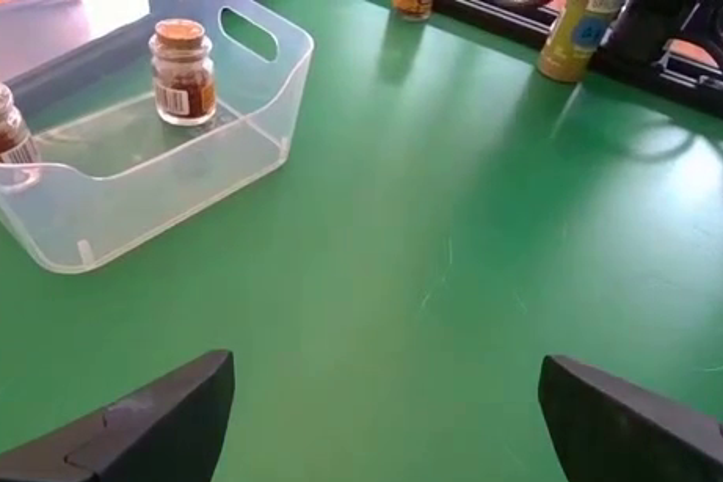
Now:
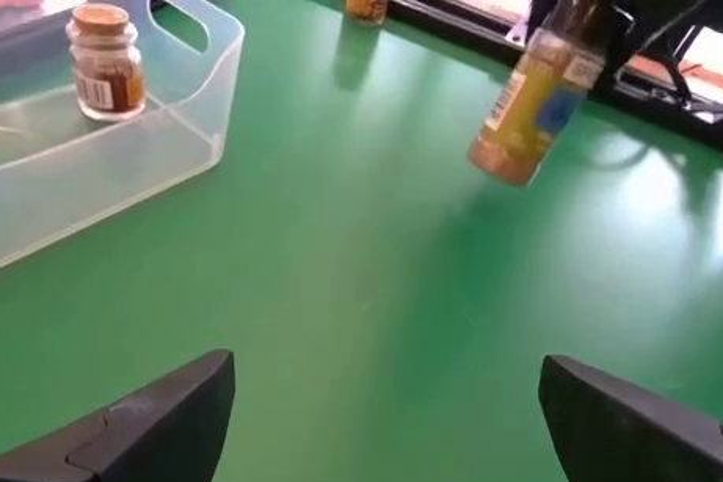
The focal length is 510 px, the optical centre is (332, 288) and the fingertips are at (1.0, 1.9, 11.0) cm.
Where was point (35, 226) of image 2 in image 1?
[134, 225]
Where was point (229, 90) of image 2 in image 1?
[297, 99]
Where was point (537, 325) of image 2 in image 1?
[579, 314]
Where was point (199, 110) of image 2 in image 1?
[271, 118]
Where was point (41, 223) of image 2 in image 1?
[139, 222]
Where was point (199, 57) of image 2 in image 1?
[268, 65]
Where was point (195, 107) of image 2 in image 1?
[267, 116]
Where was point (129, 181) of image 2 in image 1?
[211, 183]
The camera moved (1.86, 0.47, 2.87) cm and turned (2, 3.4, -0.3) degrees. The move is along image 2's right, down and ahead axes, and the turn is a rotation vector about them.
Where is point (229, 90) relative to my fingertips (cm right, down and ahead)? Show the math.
In image 1: (297, 99)
Lens distortion: small
Without the rotation = (297, 99) rotated by (-2, -3.4, 0.3) degrees = (268, 118)
Disparity in x = 268 - 229 = 39 px
Pixels from centre = 268 - 332 = -64 px
Depth = (focal length × move right - pixels from centre × move ahead) / disparity = (510 × 1.86 - (-64) × 2.87) / 39 = (948.6 - (-183.68)) / 39 = 1132.28 / 39 = 29.0 cm
Right of the camera = (x - centre x) × depth / focal length = (229 - 332) × 29.0 / 510 = -5.9 cm
Down from the camera = (y - centre y) × depth / focal length = (90 - 288) × 29.0 / 510 = -11.3 cm
Offset = (right, down, depth) - fingertips = (-5.9, -11.3, 29.0) - (1.0, 1.9, 11.0) = (-6.9, -13.2, 18.0) cm
Between the fingers? no
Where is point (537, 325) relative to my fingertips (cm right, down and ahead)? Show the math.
In image 1: (579, 314)
Lens distortion: small, but the shift is too small to rely on once the turn is undone
Depth ≈ 28.6 cm
Right of the camera = (x - centre x) × depth / focal length = (537 - 332) × 28.6 / 510 = 11.5 cm
Down from the camera = (y - centre y) × depth / focal length = (325 - 288) × 28.6 / 510 = 2.1 cm
Offset = (right, down, depth) - fingertips = (11.5, 2.1, 28.6) - (1.0, 1.9, 11.0) = (10.5, 0.2, 17.6) cm
Between the fingers? no
